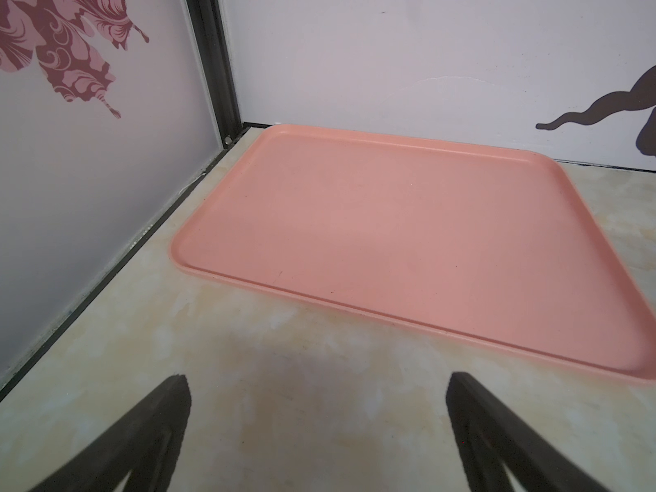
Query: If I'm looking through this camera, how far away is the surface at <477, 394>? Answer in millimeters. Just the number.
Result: 83
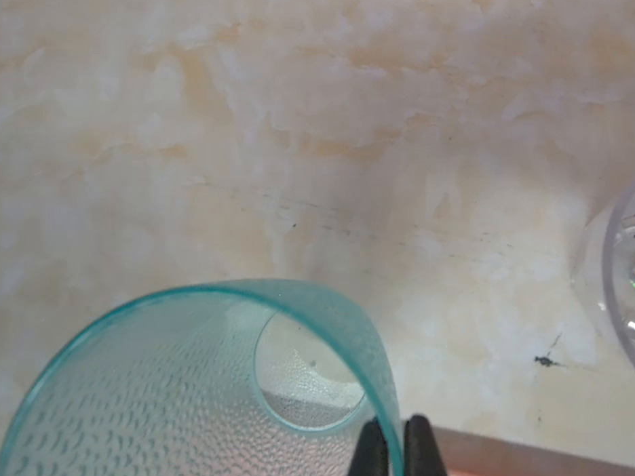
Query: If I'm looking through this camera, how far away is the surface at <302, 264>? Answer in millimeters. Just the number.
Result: 251
